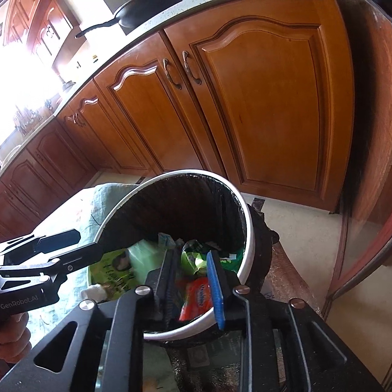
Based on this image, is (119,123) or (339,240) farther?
(119,123)

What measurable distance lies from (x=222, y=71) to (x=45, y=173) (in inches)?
56.56

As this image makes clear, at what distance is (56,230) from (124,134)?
2.102 feet

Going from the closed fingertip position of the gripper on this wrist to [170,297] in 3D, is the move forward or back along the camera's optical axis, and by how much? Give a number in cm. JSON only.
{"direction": "back", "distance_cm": 4.8}

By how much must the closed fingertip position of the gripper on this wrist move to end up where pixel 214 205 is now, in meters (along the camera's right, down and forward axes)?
(0.029, -0.032, 0.108)

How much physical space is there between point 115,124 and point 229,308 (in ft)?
3.073

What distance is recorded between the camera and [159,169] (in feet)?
3.086

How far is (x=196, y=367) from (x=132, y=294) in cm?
31.9

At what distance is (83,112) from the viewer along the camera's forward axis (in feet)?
2.770

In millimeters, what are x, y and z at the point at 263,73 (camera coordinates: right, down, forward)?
(164, -296, 359)

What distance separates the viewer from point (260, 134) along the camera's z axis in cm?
51.3

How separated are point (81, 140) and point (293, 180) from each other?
1372 mm

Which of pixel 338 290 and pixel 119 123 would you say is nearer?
pixel 338 290

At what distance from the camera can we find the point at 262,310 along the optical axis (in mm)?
60

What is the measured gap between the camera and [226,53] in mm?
355

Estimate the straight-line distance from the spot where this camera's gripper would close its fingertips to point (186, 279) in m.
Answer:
0.095

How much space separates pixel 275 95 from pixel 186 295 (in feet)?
1.534

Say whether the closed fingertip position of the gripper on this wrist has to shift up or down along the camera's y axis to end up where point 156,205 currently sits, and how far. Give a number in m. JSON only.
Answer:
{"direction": "up", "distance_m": 0.032}

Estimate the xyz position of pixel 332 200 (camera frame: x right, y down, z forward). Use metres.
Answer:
(0.474, 0.006, 0.520)

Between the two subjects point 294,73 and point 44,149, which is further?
point 44,149

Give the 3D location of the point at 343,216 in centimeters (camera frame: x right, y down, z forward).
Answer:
(56.6, 6.8, 54.8)

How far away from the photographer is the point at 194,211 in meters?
0.264

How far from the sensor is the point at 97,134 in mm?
979

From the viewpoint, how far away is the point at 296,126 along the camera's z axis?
1.395 ft

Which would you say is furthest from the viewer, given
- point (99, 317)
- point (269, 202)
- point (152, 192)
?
point (269, 202)

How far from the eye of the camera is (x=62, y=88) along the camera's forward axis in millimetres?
1080

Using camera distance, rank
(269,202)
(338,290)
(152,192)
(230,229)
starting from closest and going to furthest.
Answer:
1. (230,229)
2. (152,192)
3. (338,290)
4. (269,202)
